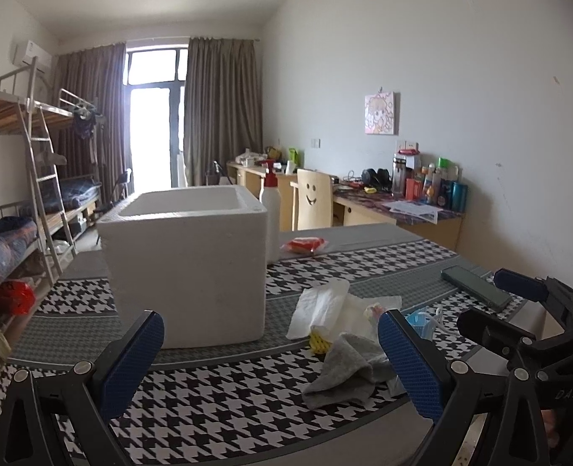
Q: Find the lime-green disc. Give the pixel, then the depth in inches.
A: I can't spot any lime-green disc.
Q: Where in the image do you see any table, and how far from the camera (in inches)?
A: column 226, row 411, 7.7 in
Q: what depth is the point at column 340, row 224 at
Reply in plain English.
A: Roughly 54.8 in from the viewpoint.
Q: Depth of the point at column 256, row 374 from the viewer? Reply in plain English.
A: It's about 9.6 in away.
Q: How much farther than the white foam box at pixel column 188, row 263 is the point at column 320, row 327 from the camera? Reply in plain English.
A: The point at column 320, row 327 is 1.8 in farther back.
